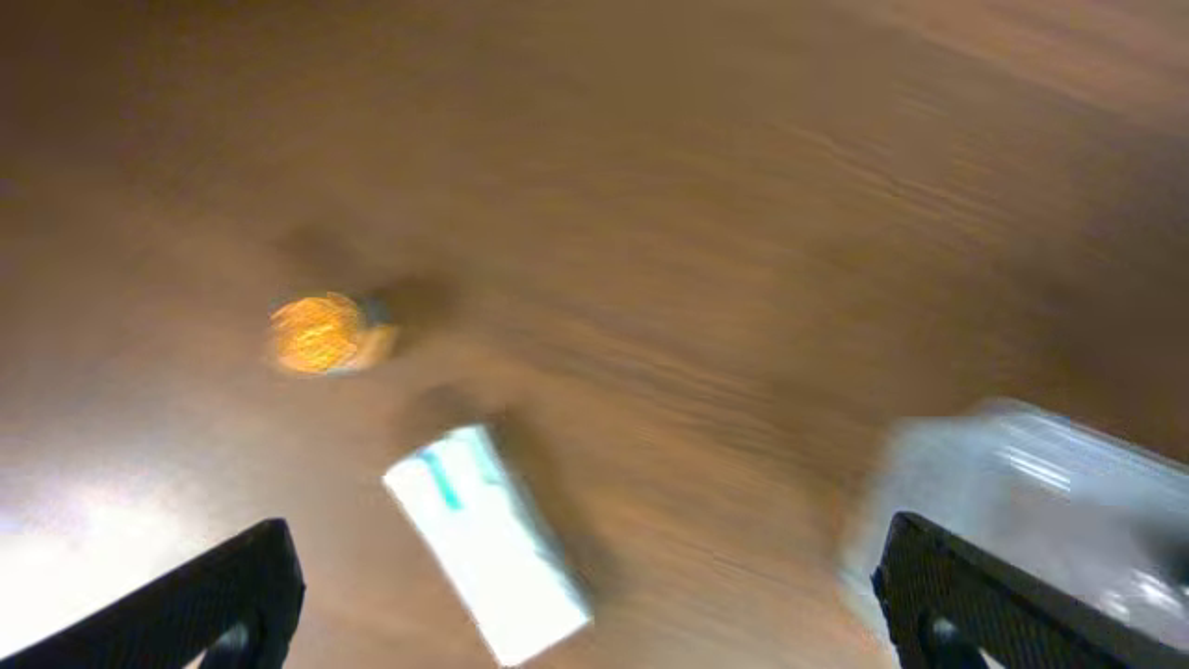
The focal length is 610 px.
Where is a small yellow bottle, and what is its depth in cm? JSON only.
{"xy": [320, 335], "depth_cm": 30.6}
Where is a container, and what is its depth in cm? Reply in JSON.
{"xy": [1041, 487], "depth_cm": 34.9}
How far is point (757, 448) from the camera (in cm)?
35.1
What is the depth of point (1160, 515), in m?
0.347
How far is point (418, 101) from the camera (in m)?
0.367
